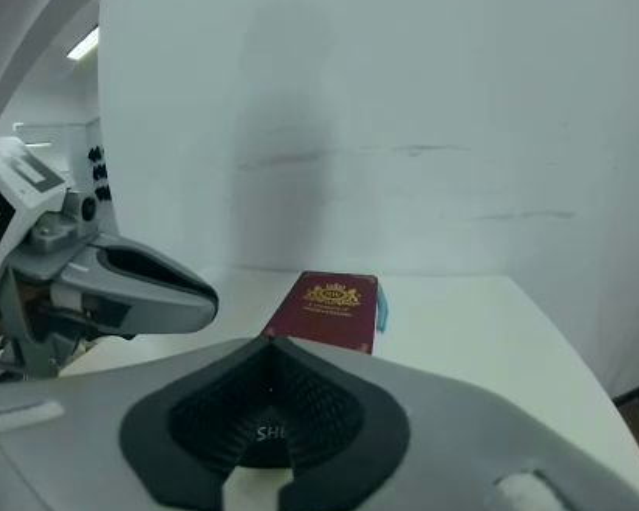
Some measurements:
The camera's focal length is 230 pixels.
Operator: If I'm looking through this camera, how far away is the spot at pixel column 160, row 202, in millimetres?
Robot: 595 mm.
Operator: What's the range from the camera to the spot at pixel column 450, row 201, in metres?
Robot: 0.467 m.
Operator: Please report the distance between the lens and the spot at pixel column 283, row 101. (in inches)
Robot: 17.4 in.
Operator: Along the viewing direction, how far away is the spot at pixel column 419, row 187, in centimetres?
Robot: 46.9 cm.
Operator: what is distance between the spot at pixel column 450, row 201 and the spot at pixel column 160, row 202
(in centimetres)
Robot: 76.4 cm.
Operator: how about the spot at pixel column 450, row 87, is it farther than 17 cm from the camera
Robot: Yes.
